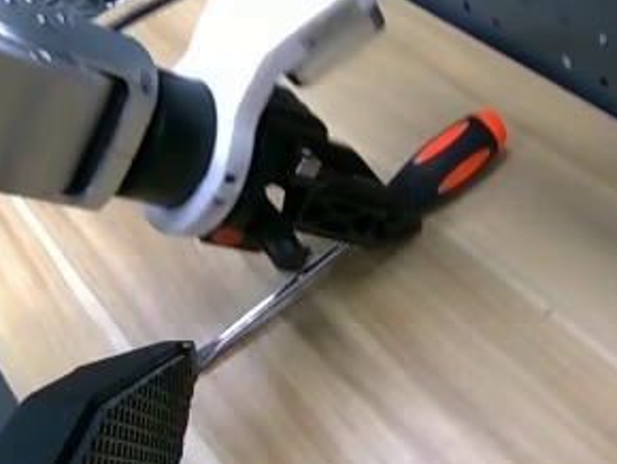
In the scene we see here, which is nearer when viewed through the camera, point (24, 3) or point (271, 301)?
point (24, 3)

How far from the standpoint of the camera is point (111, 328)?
395 millimetres

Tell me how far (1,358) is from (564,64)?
29.7cm

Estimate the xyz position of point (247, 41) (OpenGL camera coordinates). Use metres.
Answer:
(-0.020, 0.065, -0.299)

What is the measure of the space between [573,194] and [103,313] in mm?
223

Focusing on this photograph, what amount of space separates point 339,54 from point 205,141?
0.06 meters

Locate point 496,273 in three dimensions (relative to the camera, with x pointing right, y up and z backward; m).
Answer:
(0.080, -0.018, -0.350)

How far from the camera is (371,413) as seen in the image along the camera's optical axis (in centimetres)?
32.4

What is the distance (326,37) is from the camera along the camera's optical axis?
29.9 centimetres

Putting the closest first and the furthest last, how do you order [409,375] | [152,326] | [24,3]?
[24,3] → [409,375] → [152,326]

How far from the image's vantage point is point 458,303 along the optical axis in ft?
1.14

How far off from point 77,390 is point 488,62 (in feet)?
1.27

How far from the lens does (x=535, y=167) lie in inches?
14.97

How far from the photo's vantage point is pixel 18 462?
0.07 metres

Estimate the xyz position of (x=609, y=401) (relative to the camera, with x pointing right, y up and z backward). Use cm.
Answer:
(11.1, -6.2, -29.7)

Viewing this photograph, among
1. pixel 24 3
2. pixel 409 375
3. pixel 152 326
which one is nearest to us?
pixel 24 3

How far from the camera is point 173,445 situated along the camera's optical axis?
0.10 metres

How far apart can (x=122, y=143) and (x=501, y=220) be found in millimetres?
170

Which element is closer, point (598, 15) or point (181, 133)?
point (181, 133)

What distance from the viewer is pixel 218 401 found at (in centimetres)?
34.9

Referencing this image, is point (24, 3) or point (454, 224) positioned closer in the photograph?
point (24, 3)

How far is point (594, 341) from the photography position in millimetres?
315
